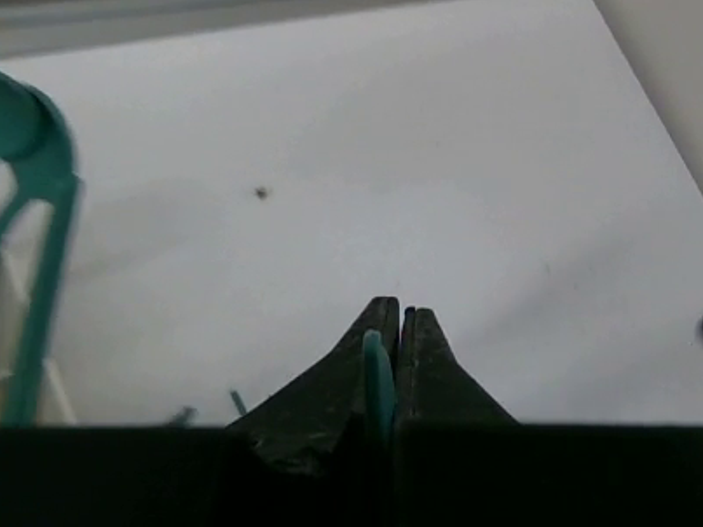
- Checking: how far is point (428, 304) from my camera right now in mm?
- The depth is 570 millimeters.
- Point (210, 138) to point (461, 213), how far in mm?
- Around 227 millimeters.
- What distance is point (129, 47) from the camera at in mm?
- It's roughly 536 millimeters from the lens.
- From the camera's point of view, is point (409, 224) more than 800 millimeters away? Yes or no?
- No
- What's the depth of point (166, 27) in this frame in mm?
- Approximately 566 millimeters.
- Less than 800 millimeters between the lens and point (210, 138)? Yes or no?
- Yes
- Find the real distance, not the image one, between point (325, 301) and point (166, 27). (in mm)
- I'd say 258 millimeters.
